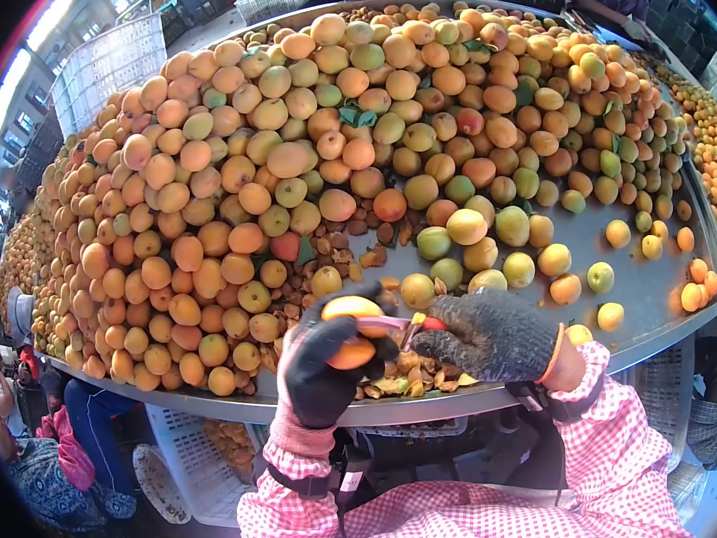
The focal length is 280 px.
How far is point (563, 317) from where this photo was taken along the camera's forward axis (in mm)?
318

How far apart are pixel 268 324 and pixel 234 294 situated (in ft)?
0.245

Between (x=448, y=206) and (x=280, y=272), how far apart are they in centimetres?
24.4

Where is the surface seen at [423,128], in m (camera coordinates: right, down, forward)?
(0.088, -0.197, 0.348)

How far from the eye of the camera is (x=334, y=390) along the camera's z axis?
21.7 centimetres

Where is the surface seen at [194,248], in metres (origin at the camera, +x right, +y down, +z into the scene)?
(-0.221, -0.029, 0.329)

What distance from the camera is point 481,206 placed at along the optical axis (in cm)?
33.6

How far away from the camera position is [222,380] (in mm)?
329

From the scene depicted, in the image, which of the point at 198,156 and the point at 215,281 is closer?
the point at 198,156

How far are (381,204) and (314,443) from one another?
0.974 ft

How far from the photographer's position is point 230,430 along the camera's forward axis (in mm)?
651

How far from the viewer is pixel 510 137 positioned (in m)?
0.329

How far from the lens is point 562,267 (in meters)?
0.291

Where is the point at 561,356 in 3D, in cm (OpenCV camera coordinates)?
(16.1, 7.0, 17.2)

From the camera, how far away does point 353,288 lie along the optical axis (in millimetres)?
256

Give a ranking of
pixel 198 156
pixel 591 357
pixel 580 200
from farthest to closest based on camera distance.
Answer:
pixel 580 200
pixel 198 156
pixel 591 357

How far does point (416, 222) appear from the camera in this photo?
0.385 m

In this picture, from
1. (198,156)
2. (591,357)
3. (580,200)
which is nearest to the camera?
(591,357)

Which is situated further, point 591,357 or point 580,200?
point 580,200

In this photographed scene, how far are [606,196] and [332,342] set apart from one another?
1.668 feet

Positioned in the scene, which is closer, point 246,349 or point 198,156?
point 198,156

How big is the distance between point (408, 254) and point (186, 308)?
1.048 feet

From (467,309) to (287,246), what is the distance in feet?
0.875
